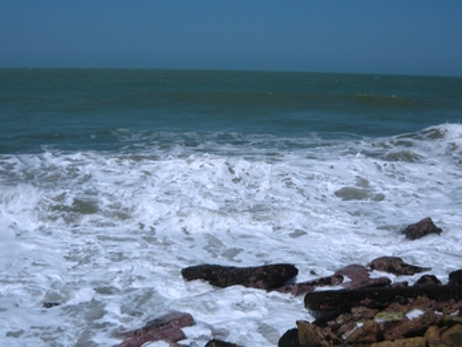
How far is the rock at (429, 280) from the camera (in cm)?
454.9
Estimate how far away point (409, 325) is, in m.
3.30
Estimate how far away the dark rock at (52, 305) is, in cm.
459.0
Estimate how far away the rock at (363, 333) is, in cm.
327.1
